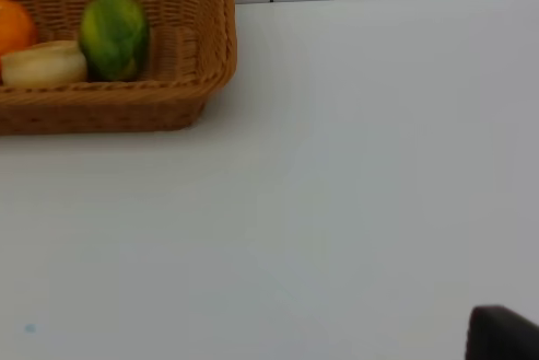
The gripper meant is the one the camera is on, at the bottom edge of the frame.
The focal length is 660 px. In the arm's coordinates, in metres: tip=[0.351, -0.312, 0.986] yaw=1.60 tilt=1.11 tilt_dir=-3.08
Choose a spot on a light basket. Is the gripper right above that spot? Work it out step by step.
Light basket: at (47, 109)
Going straight down, the gripper lands: below the image
Error right in the image ~ -0.132 m
Error up in the image ~ 0.332 m
Image right, in the arm's axes = (cos(yaw), sin(yaw)) = (cos(1.60), sin(1.60)) = (-0.029, 1.000)
Image up, in the arm's axes = (-sin(yaw), cos(yaw)) = (-1.000, -0.029)
Move = error right * image right + error up * image up = -0.132 * (-0.029, 1.000) + 0.332 * (-1.000, -0.029) = (-0.328, -0.142) m
New position = tip + move = (0.351, -0.312) + (-0.328, -0.142) = (0.023, -0.454) m
Distance to move = sqrt((-0.328)**2 + (-0.142)**2) = 0.357 m
Lined up (within 0.02 m)? 0.357 >= 0.02, so no
